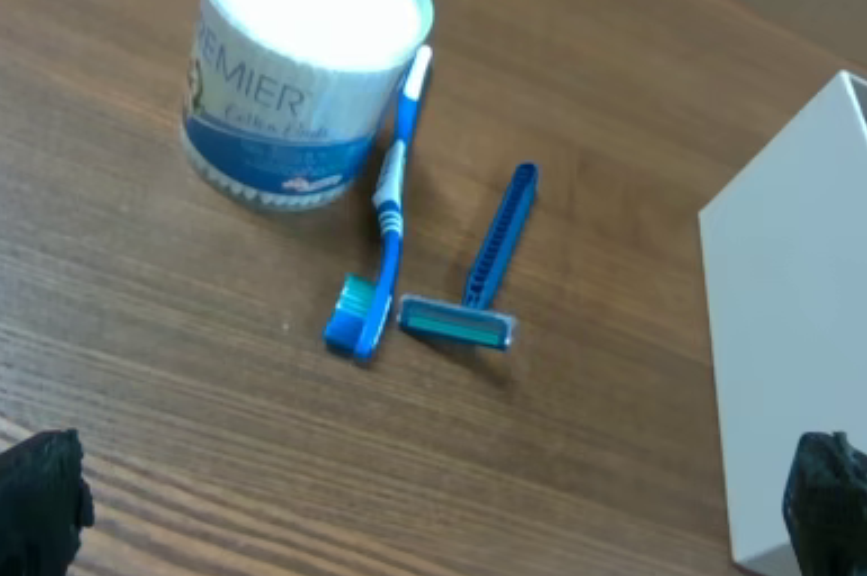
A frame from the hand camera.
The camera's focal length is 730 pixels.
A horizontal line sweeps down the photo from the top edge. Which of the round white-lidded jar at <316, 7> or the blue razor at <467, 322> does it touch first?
the round white-lidded jar

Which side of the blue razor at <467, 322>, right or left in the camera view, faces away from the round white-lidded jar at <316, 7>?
right

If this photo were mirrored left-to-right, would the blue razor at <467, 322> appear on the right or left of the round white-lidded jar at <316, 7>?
left

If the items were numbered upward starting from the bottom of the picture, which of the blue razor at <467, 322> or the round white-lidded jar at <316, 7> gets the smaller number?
the blue razor

